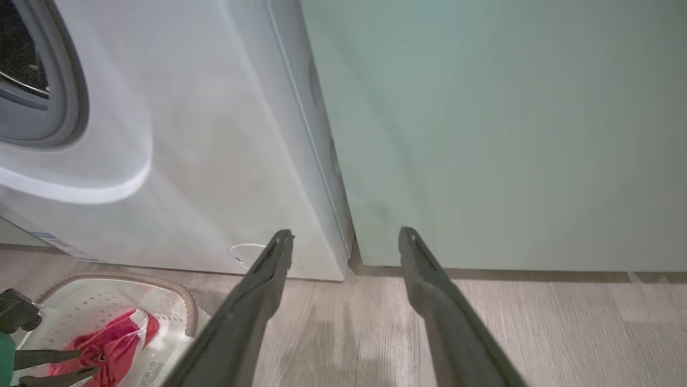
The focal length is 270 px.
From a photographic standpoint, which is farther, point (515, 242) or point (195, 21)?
point (515, 242)

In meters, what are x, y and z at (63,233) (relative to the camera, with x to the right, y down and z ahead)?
(-0.487, 0.064, 0.425)

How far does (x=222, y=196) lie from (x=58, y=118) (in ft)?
0.559

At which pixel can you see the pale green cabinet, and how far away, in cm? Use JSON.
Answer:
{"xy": [510, 134], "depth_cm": 17.3}

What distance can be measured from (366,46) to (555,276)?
452 millimetres

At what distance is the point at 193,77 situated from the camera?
16.3 centimetres

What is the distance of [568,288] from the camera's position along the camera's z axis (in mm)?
380

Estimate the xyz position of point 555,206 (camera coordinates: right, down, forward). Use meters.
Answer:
(0.186, 0.009, 0.224)

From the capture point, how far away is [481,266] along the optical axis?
0.332 metres

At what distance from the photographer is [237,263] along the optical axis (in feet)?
1.350

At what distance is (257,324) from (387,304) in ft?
1.243

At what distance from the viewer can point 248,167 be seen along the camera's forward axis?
225 millimetres

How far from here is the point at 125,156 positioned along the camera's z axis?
0.264 meters

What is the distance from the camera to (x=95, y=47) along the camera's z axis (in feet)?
0.571

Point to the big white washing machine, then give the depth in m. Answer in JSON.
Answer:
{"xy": [187, 160], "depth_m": 0.227}

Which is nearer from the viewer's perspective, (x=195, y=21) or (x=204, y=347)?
(x=204, y=347)

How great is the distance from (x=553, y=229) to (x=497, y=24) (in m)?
0.215

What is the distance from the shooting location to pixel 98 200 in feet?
1.031

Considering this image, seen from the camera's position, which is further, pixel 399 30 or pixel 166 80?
pixel 166 80
